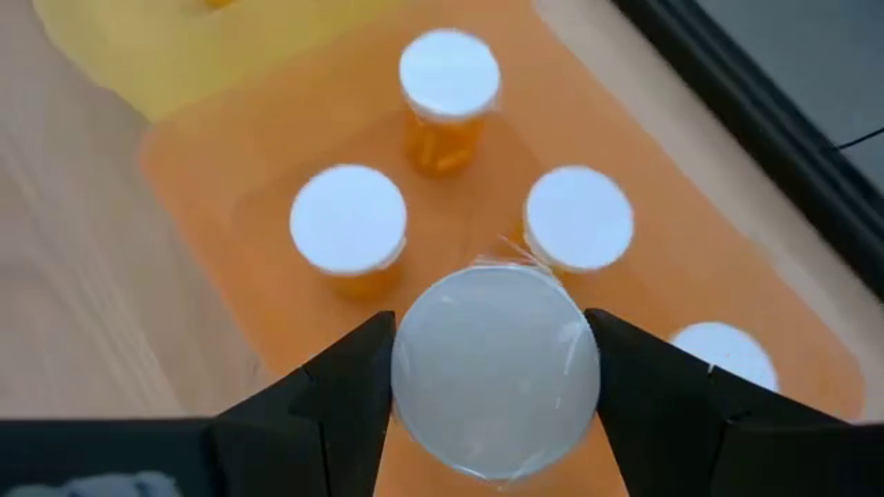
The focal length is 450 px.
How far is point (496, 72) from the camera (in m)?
0.198
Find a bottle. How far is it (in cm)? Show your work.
Location: (493, 372)
Endpoints: (391, 373), (600, 373)
Apparent size = 600 − 391 = 209 px
Physical size ≈ 4.3 cm
Distance = focal length × physical size ÷ apparent size = 450 × 4.3 ÷ 209 = 9.3 cm
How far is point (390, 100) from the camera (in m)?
0.267
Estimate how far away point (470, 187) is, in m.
0.254
